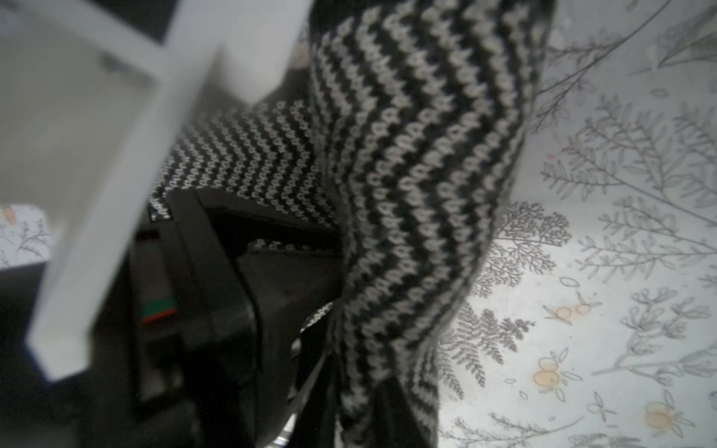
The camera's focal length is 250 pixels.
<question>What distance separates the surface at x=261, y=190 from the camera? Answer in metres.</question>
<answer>Around 0.152 m.</answer>
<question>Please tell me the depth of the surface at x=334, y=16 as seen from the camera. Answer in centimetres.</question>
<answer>Maybe 6.2 cm.</answer>
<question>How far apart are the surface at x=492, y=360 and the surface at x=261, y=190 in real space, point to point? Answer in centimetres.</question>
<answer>17.3 cm or so.</answer>
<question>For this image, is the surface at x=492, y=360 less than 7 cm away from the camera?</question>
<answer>nope</answer>
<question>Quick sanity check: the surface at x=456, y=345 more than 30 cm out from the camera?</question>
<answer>nope</answer>
